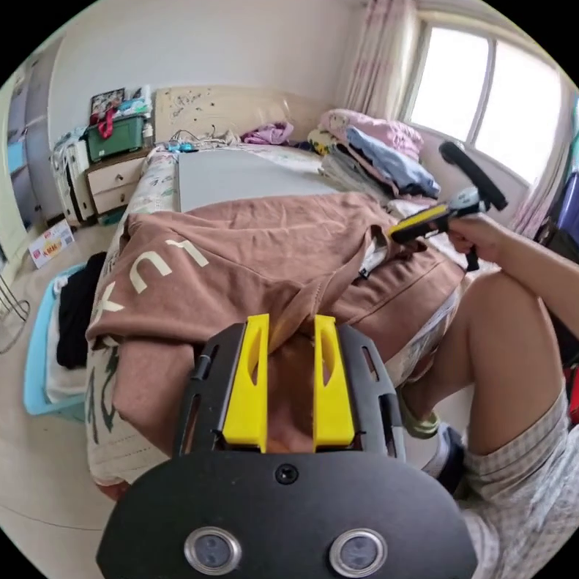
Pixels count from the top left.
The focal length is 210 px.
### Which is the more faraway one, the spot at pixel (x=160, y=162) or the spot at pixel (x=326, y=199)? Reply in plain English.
The farther one is the spot at pixel (x=160, y=162).

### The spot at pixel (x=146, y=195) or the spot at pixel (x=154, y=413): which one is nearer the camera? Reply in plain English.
The spot at pixel (x=154, y=413) is closest.

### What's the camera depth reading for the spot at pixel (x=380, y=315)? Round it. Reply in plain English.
Depth: 0.26 meters.

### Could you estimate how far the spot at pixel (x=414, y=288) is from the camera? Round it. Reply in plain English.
It's roughly 0.33 meters from the lens.

